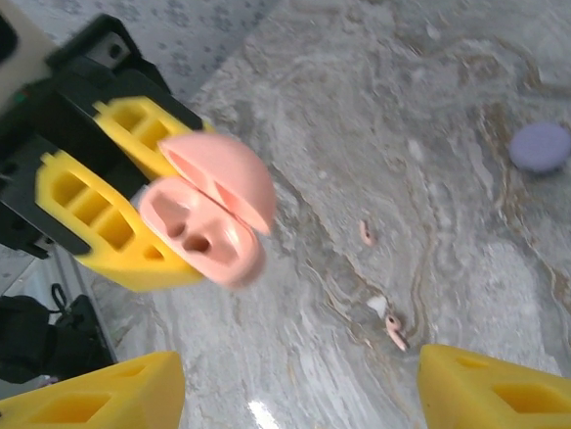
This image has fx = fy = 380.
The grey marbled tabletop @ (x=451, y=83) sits 44.1 cm from the camera.
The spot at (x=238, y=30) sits 75.3 cm from the camera.
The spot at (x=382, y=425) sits 32.2 cm from the camera.
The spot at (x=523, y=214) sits 34.0 cm from the camera.
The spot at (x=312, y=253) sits 43.5 cm from the camera.
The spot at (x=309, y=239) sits 44.4 cm from the camera.
